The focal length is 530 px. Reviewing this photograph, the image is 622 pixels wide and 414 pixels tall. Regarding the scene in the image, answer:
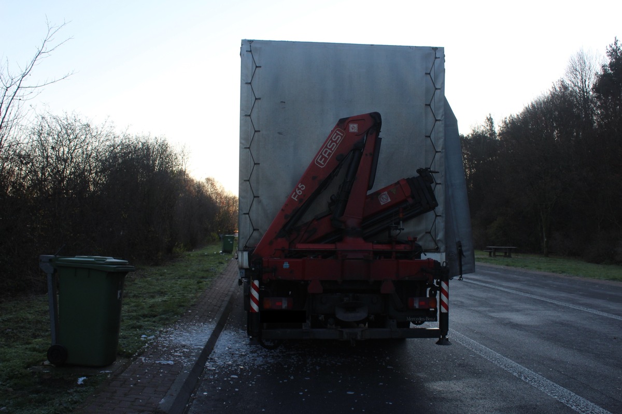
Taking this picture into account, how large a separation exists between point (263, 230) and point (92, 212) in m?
7.74

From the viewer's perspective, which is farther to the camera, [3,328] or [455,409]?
[3,328]

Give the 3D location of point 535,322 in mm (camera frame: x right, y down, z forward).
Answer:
(3933, 2028, 9359)

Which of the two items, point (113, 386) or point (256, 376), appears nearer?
point (113, 386)

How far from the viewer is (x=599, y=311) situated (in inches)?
422

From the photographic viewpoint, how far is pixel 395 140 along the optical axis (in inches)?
269

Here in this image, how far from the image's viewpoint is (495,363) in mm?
6539

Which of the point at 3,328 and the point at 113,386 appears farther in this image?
the point at 3,328

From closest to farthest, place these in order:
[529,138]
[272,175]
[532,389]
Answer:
[532,389], [272,175], [529,138]

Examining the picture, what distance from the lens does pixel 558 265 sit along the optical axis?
25281 mm

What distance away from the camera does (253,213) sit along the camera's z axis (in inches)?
262

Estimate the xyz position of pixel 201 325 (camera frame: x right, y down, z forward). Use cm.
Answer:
(-170, 185, 835)

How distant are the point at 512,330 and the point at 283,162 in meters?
4.78

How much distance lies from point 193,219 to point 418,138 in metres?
27.3

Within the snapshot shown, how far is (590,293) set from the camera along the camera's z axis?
14195 mm

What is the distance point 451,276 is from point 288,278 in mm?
2256

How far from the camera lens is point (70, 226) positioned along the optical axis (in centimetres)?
1181

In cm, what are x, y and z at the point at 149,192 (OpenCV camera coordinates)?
(-610, -54, 2020)

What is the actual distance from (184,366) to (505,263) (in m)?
23.2

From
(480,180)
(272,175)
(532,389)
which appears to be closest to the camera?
(532,389)

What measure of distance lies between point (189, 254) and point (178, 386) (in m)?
23.7

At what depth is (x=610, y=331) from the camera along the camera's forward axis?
8.57 metres

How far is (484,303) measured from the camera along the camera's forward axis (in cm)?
1171
